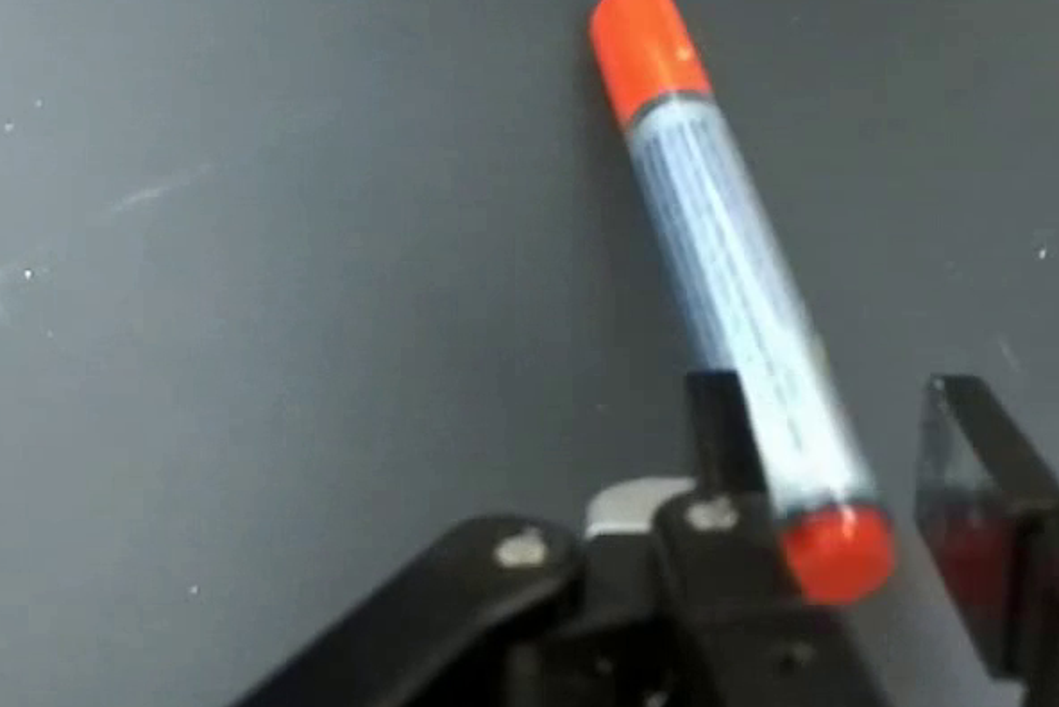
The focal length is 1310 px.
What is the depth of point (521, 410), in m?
0.24
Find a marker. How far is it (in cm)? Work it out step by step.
Position in the image: (739, 306)
Edges: (682, 315), (788, 272)
Size in pixels = √((788 - 682)² + (315 - 272)²) = 114 px
Real size ≈ 1.8 cm
Distance = focal length × real size / size in pixels = 1310 × 1.8 / 114 = 20.7 cm
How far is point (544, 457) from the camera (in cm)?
23.3
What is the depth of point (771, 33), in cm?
26.5
